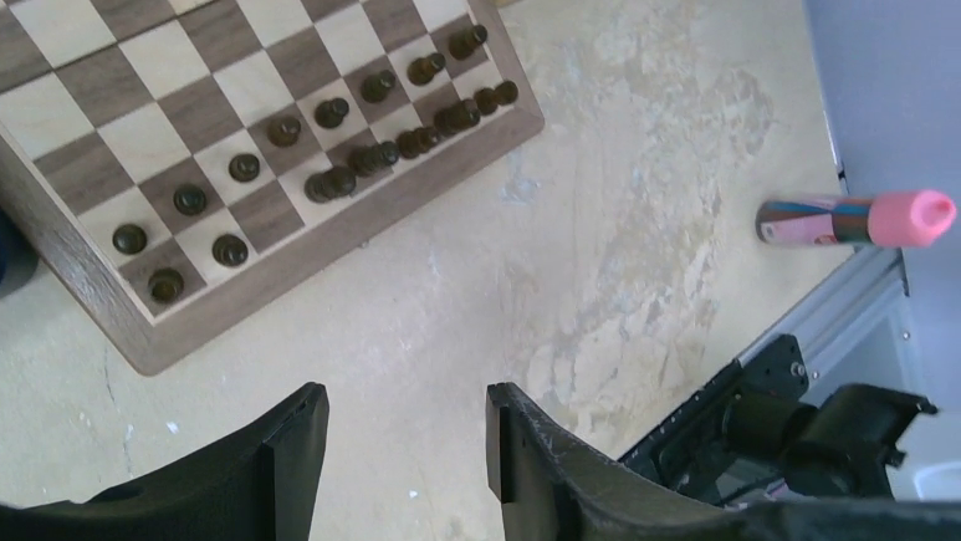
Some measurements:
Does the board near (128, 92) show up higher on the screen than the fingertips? yes
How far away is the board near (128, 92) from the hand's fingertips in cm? 22.0 centimeters
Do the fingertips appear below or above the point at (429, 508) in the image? above
